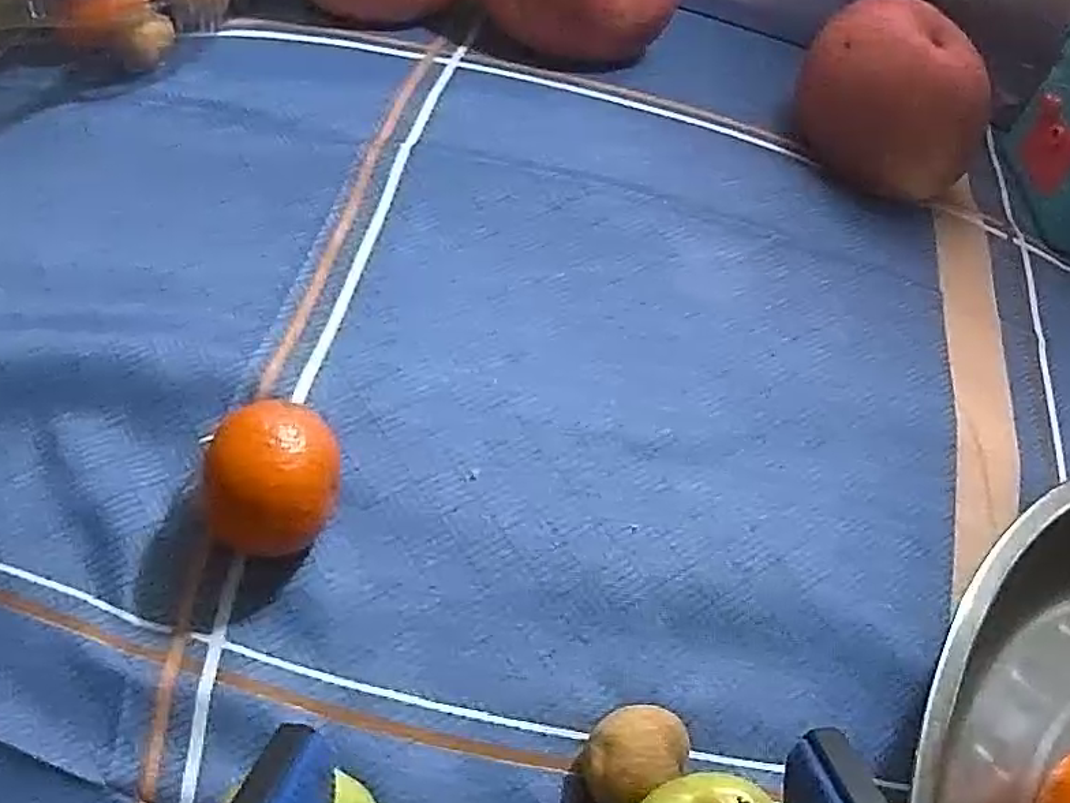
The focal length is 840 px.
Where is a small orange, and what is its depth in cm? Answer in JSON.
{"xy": [275, 456], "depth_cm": 17.7}
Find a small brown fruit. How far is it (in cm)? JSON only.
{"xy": [639, 746], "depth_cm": 17.8}
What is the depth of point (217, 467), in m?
0.176
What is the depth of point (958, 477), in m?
0.238
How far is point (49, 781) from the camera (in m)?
0.167
